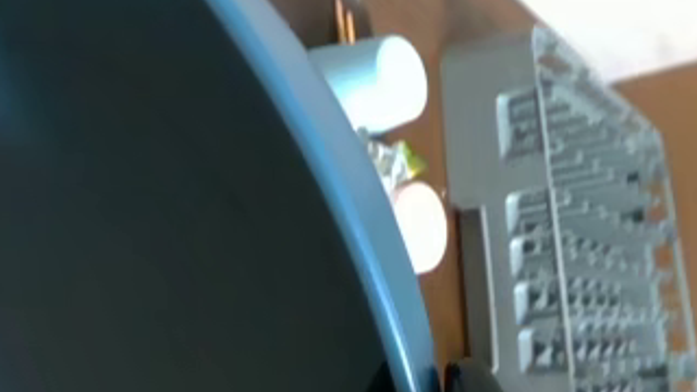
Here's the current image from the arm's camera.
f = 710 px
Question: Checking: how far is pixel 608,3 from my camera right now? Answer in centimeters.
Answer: 91.6 cm.

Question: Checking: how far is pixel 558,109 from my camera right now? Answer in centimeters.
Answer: 75.8 cm.

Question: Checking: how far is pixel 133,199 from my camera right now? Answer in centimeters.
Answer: 13.5 cm.

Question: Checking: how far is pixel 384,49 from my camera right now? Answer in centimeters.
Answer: 45.5 cm.

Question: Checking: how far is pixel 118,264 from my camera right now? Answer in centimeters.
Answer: 14.1 cm.

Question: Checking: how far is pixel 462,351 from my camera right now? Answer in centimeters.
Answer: 63.8 cm.

